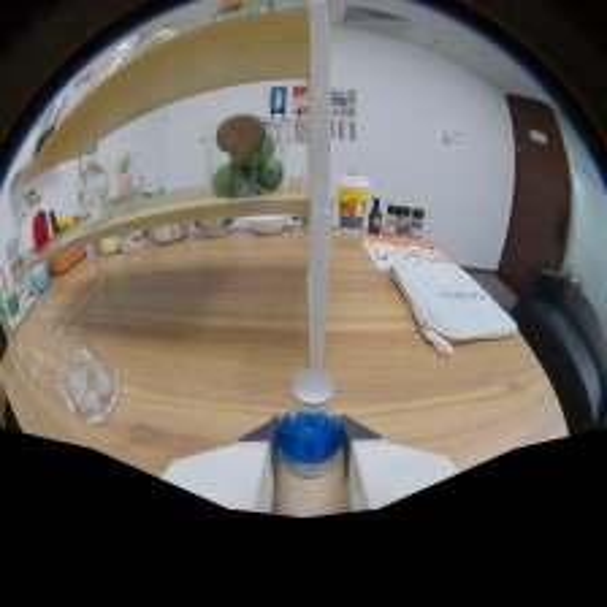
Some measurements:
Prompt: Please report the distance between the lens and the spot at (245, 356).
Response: around 24.3 centimetres

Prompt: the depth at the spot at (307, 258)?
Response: around 44.6 centimetres

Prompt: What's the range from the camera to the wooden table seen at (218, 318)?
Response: around 29.6 centimetres

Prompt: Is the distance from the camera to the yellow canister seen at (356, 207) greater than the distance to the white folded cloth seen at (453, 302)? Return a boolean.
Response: true

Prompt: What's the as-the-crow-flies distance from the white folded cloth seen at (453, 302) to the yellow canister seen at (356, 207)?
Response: around 35.3 centimetres

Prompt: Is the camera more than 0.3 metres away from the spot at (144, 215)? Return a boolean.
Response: false

